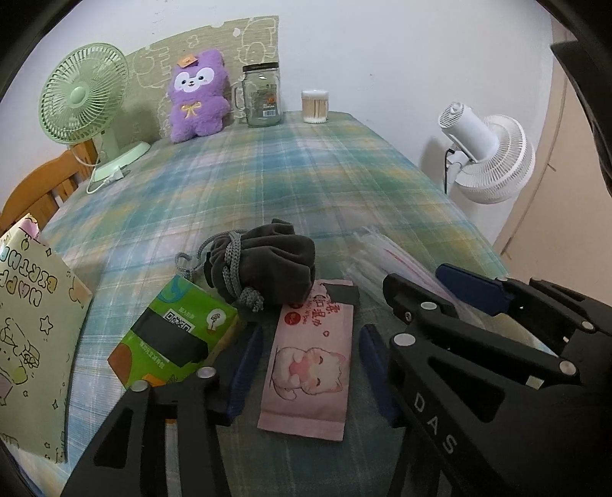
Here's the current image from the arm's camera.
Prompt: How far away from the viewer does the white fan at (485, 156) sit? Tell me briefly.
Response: Roughly 17 inches from the viewpoint.

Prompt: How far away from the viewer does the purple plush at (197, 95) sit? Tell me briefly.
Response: Roughly 14 inches from the viewpoint.

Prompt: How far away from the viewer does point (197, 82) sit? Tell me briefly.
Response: Roughly 13 inches from the viewpoint.

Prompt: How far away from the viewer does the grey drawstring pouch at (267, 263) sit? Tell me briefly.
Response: Roughly 5 inches from the viewpoint.

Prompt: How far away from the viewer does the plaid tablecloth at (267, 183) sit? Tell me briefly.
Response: Roughly 9 inches from the viewpoint.

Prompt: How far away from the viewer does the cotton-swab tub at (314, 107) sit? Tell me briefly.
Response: Roughly 16 inches from the viewpoint.

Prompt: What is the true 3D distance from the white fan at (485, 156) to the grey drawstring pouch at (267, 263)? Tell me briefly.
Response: About 25 inches apart.

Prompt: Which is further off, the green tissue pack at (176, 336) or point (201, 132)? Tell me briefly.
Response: Point (201, 132), by depth.

